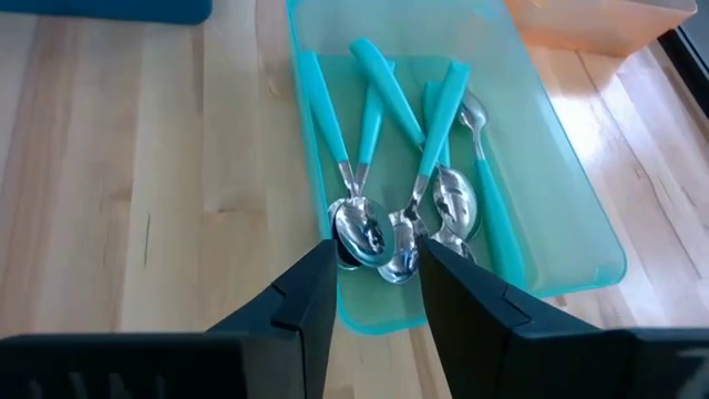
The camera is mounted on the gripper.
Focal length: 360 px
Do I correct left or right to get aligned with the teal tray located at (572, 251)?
I'd say right.

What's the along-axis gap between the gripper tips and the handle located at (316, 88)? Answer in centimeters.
About 20.9cm along the axis.

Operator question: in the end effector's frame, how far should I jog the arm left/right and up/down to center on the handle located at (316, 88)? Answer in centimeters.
Aligning the claw with the handle located at (316, 88) in the end effector's frame takes 4.1cm to the left and 3.8cm up.

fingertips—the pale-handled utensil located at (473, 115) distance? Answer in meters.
It's 0.243m.

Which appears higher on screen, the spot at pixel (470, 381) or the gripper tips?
The gripper tips are higher in the camera image.

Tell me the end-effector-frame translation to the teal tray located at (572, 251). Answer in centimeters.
It's 17.0cm to the right, 8.8cm down and 16.7cm forward in the gripper's frame.

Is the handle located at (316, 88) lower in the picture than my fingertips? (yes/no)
No.

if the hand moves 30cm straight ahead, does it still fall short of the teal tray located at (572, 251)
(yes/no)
no

